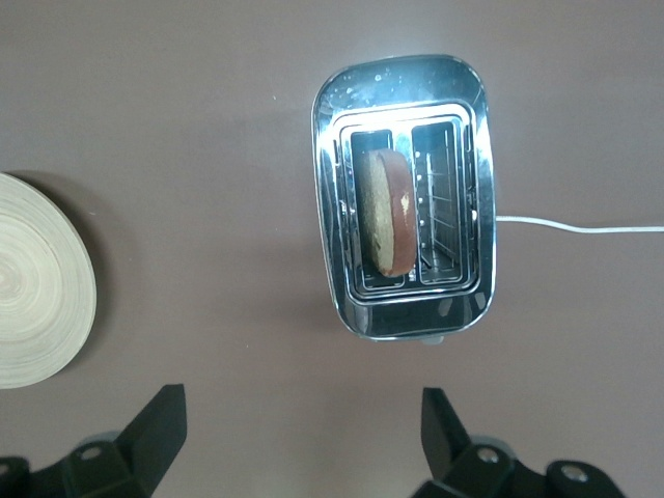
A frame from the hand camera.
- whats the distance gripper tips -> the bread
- 185mm.
